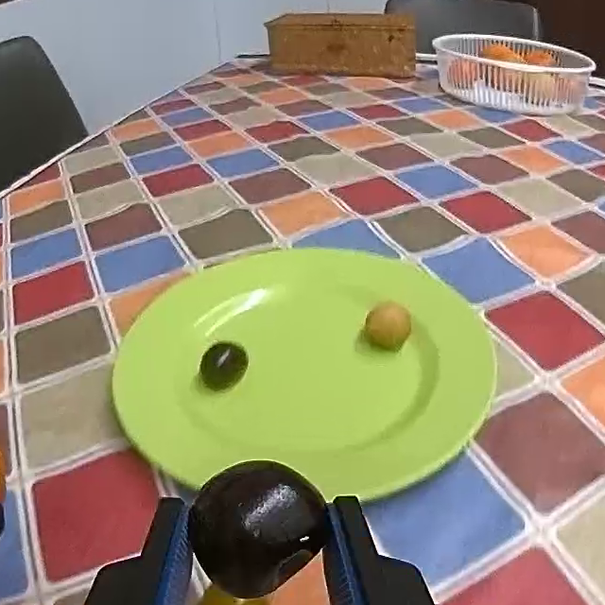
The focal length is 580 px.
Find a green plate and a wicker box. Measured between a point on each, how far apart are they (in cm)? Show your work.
Green plate: pixel (361, 420), depth ≈ 30.5 cm
Wicker box: pixel (345, 43), depth ≈ 87.3 cm
Offset across the image ≈ 56.6 cm
Depth offset = 87.3 − 30.5 = 56.8 cm
Total distance = √(offset across the image² + depth offset²) = √(56.6² + 56.8²) = 80.2 cm
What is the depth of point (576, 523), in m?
0.244
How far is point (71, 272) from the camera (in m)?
0.469
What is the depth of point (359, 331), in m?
0.362
